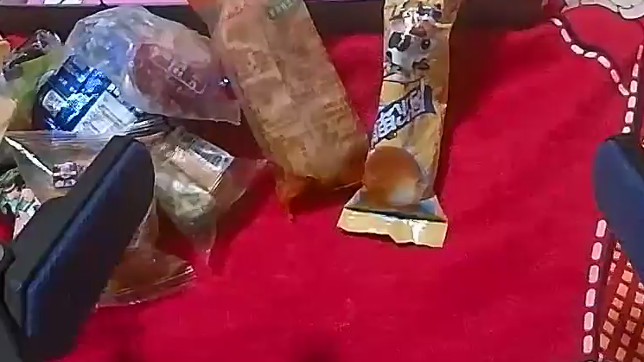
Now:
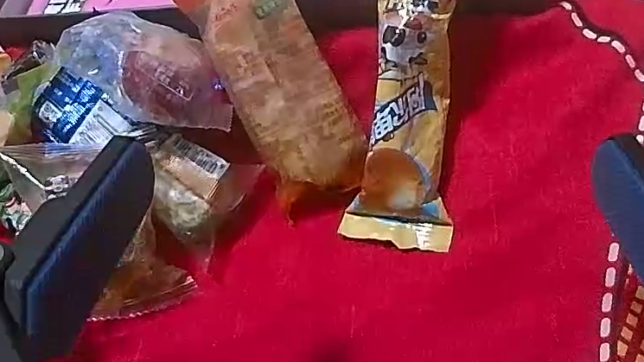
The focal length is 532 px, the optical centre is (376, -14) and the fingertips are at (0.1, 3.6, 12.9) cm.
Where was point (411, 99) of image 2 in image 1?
[413, 101]
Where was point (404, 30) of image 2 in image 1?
[410, 37]
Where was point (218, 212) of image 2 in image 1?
[220, 205]
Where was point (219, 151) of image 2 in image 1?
[223, 145]
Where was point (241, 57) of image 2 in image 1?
[251, 55]
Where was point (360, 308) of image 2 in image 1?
[357, 299]
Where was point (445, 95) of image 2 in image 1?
[443, 100]
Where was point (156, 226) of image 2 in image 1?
[160, 216]
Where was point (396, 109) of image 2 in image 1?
[399, 110]
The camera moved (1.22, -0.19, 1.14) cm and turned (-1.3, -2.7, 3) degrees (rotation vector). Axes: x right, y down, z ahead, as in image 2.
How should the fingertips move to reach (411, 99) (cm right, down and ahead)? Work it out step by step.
Match in image 1: (413, 101)
Lens distortion: small
Corrected for the turn = (413, 101) rotated by (1.3, 2.7, -3) degrees = (444, 86)
Parallax in x = 444 - 411 = 33 px
Pixels from centre = 444 - 376 = 68 px
Depth = (focal length · move right - pixels from centre · move ahead) / parallax = (532 · 1.22 - 68 · 1.14) / 33 = (649.04 - 77.52) / 33 = 571.52 / 33 = 17.3 cm
Right of the camera = (x - centre x) · depth / focal length = (411 - 376) · 17.3 / 532 = 1.1 cm
Down from the camera = (y - centre y) · depth / focal length = (99 - (-14)) · 17.3 / 532 = 3.7 cm
From the fingertips = (right, down, depth) - fingertips = (1.1, 3.7, 17.3) - (0.1, 3.6, 12.9) = (1.0, 0.1, 4.4) cm
Would closing now pinch that exact spot? no
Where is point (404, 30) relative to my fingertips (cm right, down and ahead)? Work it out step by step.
Match in image 1: (410, 37)
Lens distortion: small
Corrected for the turn = (410, 37) rotated by (1.3, 2.7, -3) degrees = (437, 23)
Parallax in x = 437 - 404 = 33 px
Pixels from centre = 437 - 376 = 61 px
Depth = (focal length · move right - pixels from centre · move ahead) / parallax = (532 · 1.22 - 61 · 1.14) / 33 = (649.04 - 69.54) / 33 = 579.5 / 33 = 17.6 cm
Right of the camera = (x - centre x) · depth / focal length = (404 - 376) · 17.6 / 532 = 0.9 cm
Down from the camera = (y - centre y) · depth / focal length = (30 - (-14)) · 17.6 / 532 = 1.5 cm
From the fingertips = (right, down, depth) - fingertips = (0.9, 1.5, 17.6) - (0.1, 3.6, 12.9) = (0.8, -2.1, 4.7) cm
Would closing now pinch that exact spot? no
